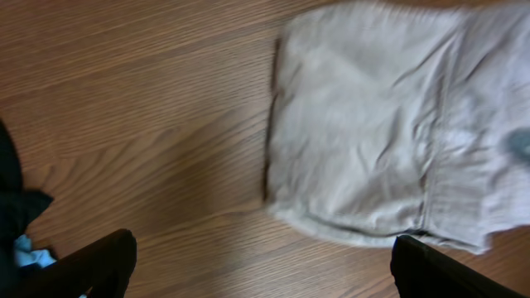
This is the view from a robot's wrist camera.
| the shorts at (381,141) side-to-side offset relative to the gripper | 157 millimeters to the right. |
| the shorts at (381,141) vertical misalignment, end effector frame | 78 millimeters down. |
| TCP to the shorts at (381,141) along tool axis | 265 millimeters. |
